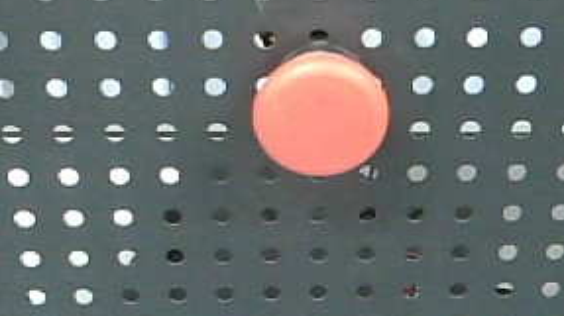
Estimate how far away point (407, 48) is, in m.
0.288
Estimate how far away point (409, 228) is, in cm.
31.6
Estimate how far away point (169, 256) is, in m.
0.319
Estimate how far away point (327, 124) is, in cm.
27.3
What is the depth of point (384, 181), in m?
0.309
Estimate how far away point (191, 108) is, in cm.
29.7
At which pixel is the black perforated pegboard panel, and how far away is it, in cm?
(513, 136), 30.0 cm
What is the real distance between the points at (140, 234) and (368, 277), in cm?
7.7
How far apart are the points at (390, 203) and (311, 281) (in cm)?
4.0
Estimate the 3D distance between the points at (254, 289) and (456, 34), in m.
0.112
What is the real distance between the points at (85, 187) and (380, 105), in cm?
10.1
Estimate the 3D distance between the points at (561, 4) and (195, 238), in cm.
13.7
